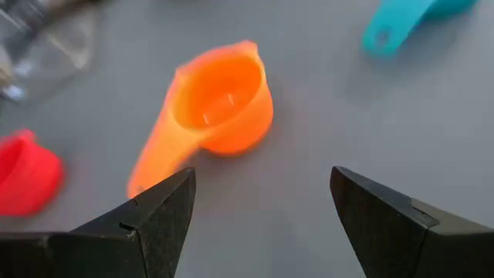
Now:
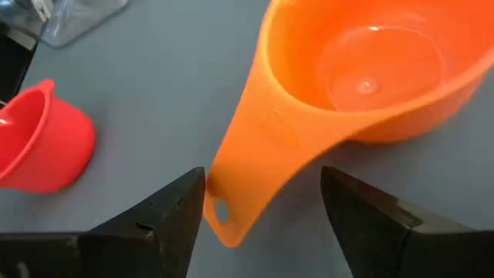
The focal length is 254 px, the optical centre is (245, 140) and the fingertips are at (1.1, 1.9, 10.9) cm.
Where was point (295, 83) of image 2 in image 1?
[189, 122]
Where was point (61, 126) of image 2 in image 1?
[39, 163]
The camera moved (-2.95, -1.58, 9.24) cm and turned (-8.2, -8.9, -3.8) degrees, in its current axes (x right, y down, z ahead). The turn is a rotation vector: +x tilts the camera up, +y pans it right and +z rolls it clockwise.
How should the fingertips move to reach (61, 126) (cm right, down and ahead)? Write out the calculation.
Same point in image 1: (39, 163)
Lens distortion: small
Without the rotation = (39, 163) rotated by (8.2, 8.9, 3.8) degrees = (98, 115)
Disparity in x = 98 - 61 = 37 px
Pixels from centre = 98 - 245 = -147 px
Depth = (focal length * move right - pixels from centre * move ahead) / disparity = (254 * (-2.95) - (-147) * 9.24) / 37 = (-749.3 - (-1358.28)) / 37 = 608.98 / 37 = 16.5 cm
Right of the camera ~ -12.1 cm
Down from the camera ~ -1.0 cm
Offset = (right, down, depth) - fingertips = (-12.1, -1.0, 16.5) - (1.1, 1.9, 10.9) = (-13.2, -2.9, 5.6) cm
Between the fingers? no
